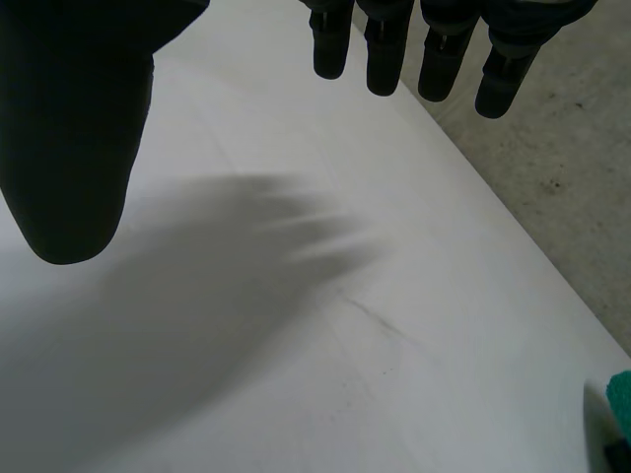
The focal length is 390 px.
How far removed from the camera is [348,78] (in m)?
0.493

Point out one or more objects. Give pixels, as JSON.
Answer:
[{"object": "teal cloth", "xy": [620, 394]}]
